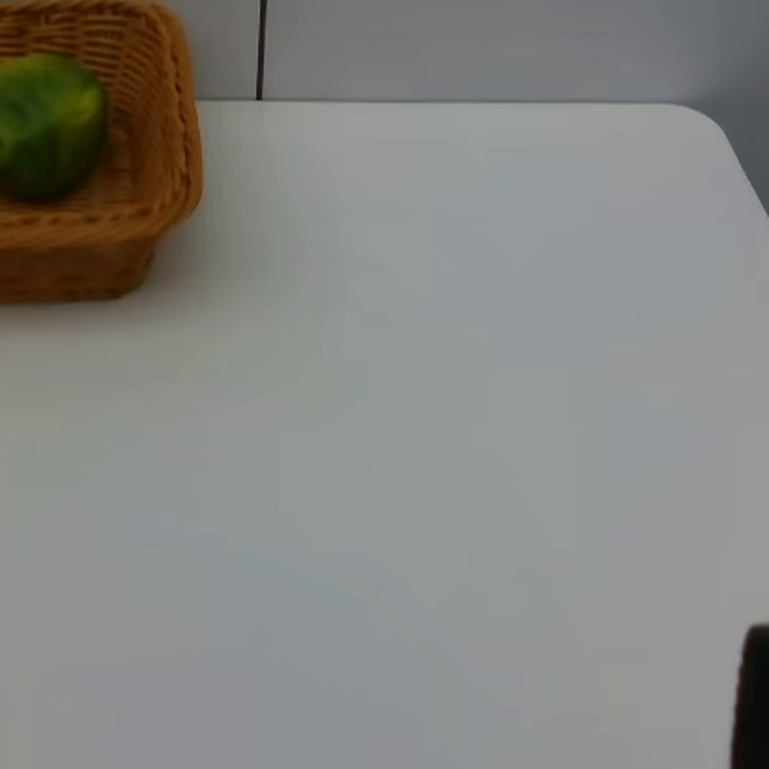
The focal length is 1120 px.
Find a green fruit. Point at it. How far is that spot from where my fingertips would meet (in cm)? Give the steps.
Where the fingertips would meet: at (288, 697), depth ≈ 12.0 cm
Green fruit: at (34, 111), depth ≈ 51.4 cm
Ahead = object depth - fingertip depth = 51.4 - 12.0 = 39.4 cm
Right of the fingertips ≈ -10.0 cm
Down from the fingertips ≈ -16.6 cm
Straight-line distance = √(ahead² + right² + down²) = √(39.4² + (-10.0)² + (-16.6)²) = 43.9 cm
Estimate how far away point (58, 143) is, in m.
0.52
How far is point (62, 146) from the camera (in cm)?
52.3
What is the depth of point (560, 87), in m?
0.63
